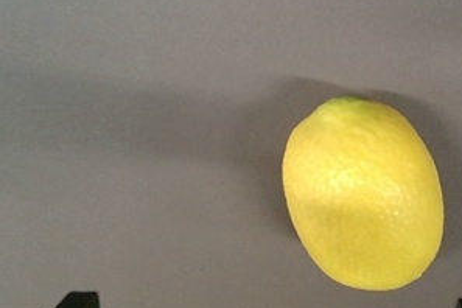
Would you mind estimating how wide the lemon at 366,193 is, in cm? Maybe 6.1 cm.
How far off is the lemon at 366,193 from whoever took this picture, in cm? The depth is 22.3 cm.
